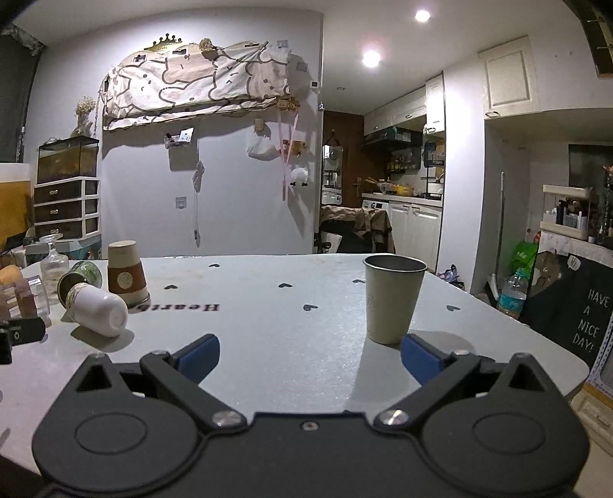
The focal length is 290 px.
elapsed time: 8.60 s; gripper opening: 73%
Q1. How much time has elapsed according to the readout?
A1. The elapsed time is 8.60 s.

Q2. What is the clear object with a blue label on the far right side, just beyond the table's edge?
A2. It is a plastic bottle.

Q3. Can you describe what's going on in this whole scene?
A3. A black gripper with blue pads reaches over a white table that has a tall cup standing on the right and a group of cups and jars on the left. Behind the table is a pale wall with a patterned fabric hung high on it, and a kitchen can be seen through an opening. The floor area on the right holds a water bottle and a dark board with white lettering.

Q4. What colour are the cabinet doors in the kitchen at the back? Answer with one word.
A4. White

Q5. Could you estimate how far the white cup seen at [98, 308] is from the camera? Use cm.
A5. The white cup seen at [98, 308] sits about 29 cm away.

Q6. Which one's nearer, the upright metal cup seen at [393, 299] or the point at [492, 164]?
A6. It's the upright metal cup seen at [393, 299].

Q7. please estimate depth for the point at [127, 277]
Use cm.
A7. Close to 41 cm.

